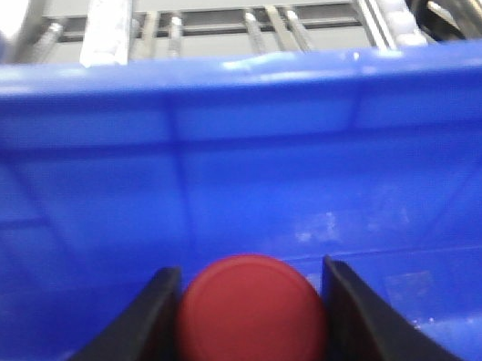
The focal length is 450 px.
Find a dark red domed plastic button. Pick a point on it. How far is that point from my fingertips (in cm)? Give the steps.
Where the fingertips would meet: pixel (254, 298), depth ≈ 11.7 cm
Dark red domed plastic button: pixel (252, 322), depth ≈ 9.7 cm
Ahead = object depth - fingertip depth = 9.7 - 11.7 = -2.0 cm
Right of the fingertips ≈ -0.1 cm
Down from the fingertips ≈ 0.0 cm
Distance = sqrt(ahead^2 + right^2 + down^2) = sqrt((-2.0)^2 + (-0.1)^2 + 0.0^2) = 2.0 cm
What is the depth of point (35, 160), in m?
0.178
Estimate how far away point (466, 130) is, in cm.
19.4
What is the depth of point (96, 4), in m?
0.468
